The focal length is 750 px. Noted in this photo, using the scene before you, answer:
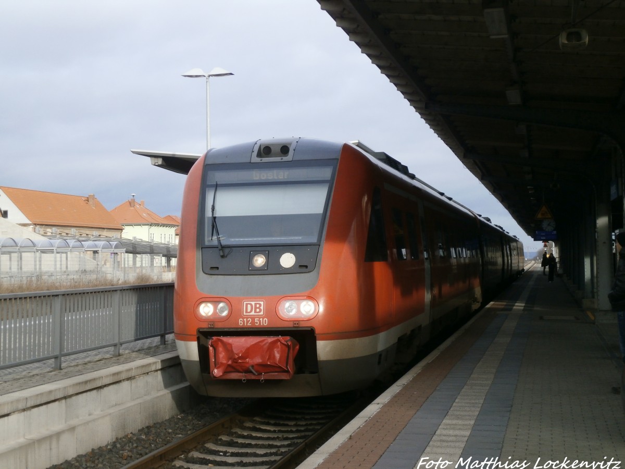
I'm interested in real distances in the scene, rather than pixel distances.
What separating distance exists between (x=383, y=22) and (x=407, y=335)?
407 cm

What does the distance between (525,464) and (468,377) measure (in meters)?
3.72

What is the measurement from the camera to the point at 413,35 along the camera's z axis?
10.1 meters

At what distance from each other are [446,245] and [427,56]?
363 cm

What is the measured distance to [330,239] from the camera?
301 inches

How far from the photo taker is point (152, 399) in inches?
340

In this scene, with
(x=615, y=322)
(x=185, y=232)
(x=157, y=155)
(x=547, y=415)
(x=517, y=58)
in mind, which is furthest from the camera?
(x=615, y=322)

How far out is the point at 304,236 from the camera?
776 centimetres

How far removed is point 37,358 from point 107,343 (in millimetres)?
1392

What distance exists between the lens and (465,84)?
12.3 m

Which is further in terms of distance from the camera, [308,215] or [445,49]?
[445,49]

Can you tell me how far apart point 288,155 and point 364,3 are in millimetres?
2164

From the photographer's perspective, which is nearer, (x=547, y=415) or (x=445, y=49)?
(x=547, y=415)

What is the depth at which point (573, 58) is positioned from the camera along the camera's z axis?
34.4ft

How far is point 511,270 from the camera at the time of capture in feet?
125

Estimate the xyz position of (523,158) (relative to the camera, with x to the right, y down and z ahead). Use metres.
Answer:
(4.91, -1.76, 17.36)

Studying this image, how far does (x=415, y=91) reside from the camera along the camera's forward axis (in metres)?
12.4

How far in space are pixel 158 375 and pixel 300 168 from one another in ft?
10.2

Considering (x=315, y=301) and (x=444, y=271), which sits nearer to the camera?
(x=315, y=301)

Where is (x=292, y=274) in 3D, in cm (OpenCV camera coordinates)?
(-20, 40, 755)

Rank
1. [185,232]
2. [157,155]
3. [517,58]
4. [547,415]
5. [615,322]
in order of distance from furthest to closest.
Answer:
[615,322] → [157,155] → [517,58] → [185,232] → [547,415]

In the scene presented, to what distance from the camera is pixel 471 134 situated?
650 inches

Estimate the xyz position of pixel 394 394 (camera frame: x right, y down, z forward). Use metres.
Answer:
(0.85, 1.67, 7.80)
